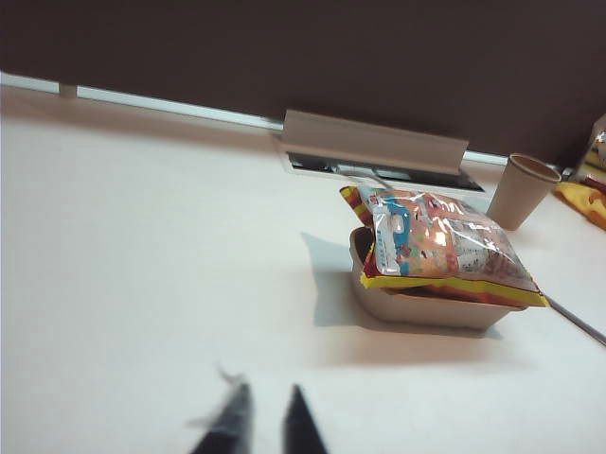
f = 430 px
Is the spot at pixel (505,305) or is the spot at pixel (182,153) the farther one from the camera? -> The spot at pixel (182,153).
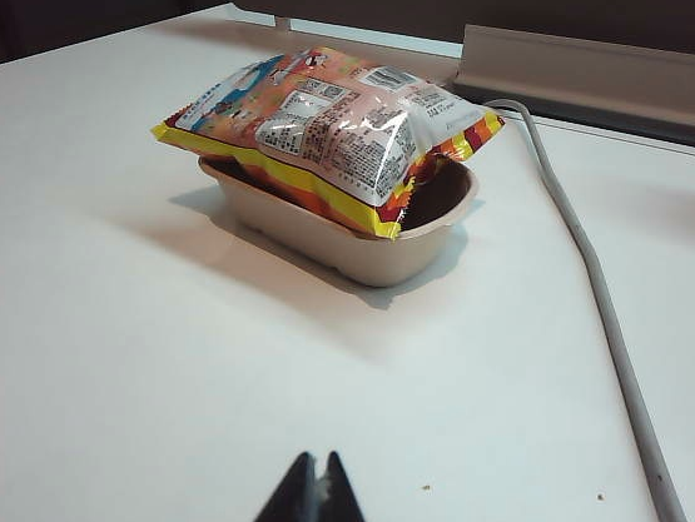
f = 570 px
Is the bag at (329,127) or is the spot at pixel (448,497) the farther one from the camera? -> The bag at (329,127).
